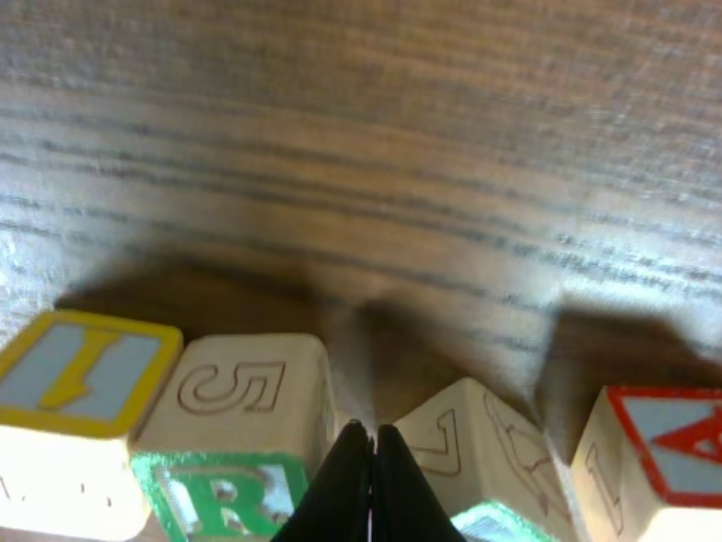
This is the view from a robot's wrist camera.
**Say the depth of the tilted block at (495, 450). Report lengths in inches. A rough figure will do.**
4

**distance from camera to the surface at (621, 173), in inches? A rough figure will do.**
3

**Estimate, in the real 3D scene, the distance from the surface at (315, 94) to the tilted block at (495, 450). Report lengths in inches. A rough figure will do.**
3

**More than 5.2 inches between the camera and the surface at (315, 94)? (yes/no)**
No

